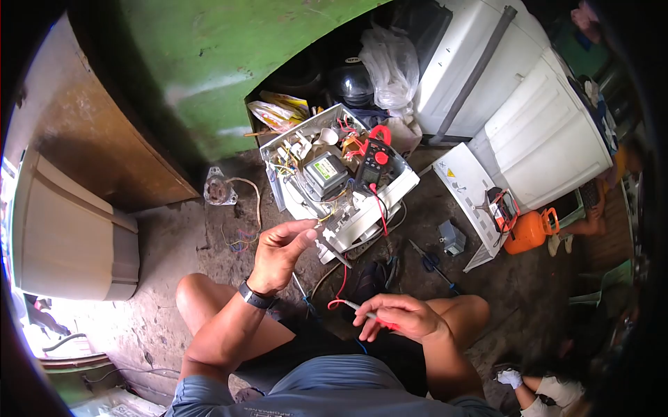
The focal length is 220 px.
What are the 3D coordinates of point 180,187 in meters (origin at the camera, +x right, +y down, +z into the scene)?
(-0.609, -0.075, 0.726)

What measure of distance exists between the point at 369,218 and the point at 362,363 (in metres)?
0.300

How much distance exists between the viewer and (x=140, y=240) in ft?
2.416

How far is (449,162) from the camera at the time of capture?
750 millimetres

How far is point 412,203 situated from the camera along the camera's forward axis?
37.52 inches

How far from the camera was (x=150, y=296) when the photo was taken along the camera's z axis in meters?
0.659

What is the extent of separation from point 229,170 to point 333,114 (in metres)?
0.572

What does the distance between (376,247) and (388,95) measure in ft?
1.990

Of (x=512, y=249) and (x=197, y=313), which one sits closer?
(x=197, y=313)

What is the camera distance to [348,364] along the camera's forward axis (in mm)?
332

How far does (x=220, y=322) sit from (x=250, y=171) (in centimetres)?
70.1

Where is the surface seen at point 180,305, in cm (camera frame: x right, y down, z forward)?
(-31.8, 21.5, 34.2)

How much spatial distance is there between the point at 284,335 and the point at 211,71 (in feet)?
2.323

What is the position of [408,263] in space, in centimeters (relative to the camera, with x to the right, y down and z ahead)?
(34.6, 25.1, 85.2)

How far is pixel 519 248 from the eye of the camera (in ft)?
2.488

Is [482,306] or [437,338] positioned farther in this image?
[482,306]

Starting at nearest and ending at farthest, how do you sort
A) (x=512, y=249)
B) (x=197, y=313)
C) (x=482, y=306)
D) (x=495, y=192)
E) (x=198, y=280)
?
1. (x=197, y=313)
2. (x=198, y=280)
3. (x=482, y=306)
4. (x=495, y=192)
5. (x=512, y=249)

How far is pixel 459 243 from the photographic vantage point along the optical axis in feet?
2.640

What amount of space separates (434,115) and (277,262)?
889mm

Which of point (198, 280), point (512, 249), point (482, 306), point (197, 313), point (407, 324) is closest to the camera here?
point (407, 324)

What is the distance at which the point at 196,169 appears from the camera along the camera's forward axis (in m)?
0.914

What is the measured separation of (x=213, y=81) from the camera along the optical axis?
45.7cm
